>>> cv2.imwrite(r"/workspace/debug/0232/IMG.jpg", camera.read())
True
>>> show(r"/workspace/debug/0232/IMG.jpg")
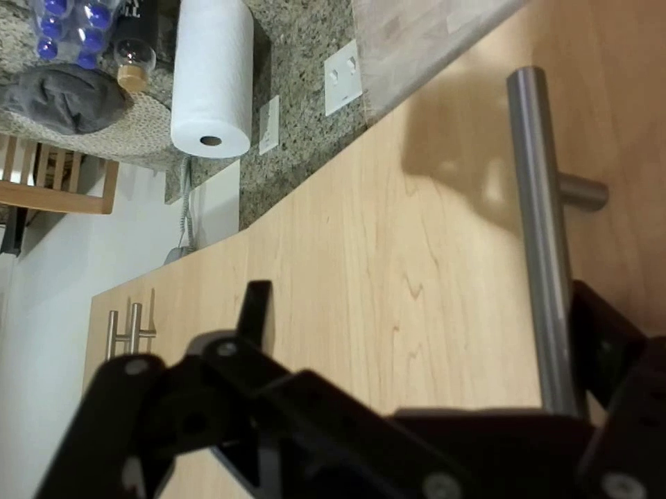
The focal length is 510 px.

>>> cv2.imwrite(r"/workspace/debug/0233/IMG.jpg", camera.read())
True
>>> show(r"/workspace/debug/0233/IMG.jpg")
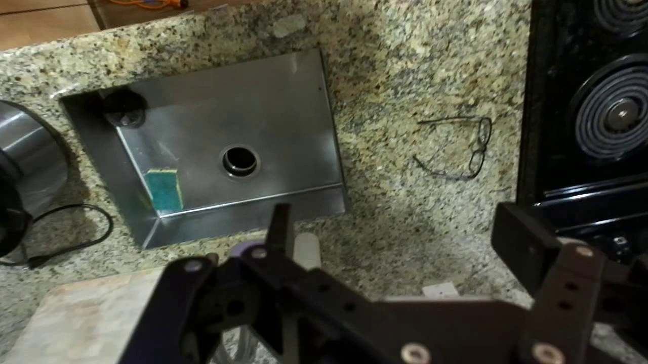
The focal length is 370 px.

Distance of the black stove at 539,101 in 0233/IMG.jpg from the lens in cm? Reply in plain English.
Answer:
About 72.1 cm from the camera.
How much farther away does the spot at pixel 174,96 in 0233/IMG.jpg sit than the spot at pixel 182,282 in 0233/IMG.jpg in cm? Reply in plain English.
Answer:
About 77.4 cm.
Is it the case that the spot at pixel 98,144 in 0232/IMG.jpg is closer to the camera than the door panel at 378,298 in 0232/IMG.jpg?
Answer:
no
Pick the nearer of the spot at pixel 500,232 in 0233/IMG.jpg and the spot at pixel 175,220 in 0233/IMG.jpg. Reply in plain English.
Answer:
It looks like the spot at pixel 500,232 in 0233/IMG.jpg is nearer.
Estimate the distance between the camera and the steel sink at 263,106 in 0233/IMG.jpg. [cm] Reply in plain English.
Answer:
Depth: 89.9 cm.
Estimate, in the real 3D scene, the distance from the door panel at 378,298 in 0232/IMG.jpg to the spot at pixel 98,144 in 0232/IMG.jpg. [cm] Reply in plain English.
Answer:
Looks like 122.5 cm.
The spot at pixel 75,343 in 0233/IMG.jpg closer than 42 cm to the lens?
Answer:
no
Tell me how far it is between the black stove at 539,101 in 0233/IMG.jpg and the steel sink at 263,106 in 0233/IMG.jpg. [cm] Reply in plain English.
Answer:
I'd say 59.4 cm.
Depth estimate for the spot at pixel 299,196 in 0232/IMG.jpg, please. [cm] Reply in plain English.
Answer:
Approximately 44.7 cm.
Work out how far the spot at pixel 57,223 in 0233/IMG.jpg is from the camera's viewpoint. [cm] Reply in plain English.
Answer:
Close to 84.7 cm.
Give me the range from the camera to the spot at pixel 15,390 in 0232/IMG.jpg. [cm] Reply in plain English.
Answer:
306.8 cm from the camera.
